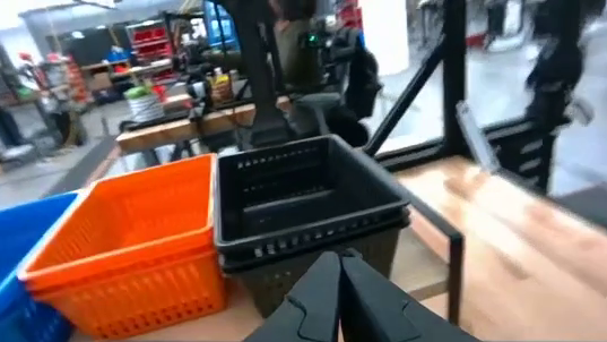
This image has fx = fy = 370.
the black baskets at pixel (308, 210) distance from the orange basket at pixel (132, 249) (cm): 16.3
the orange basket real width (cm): 10.9
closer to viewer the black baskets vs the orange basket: orange basket
